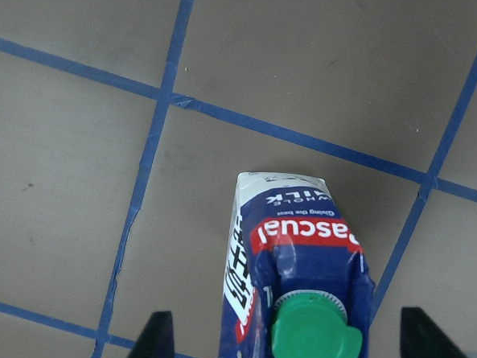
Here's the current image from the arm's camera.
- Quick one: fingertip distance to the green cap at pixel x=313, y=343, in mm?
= 22
